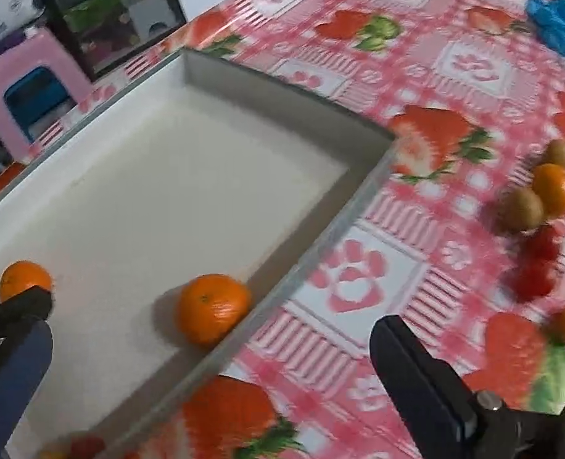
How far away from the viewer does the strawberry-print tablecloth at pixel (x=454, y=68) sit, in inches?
12.0 in
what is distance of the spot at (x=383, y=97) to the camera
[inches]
11.5 in
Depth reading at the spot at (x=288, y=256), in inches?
8.8 in
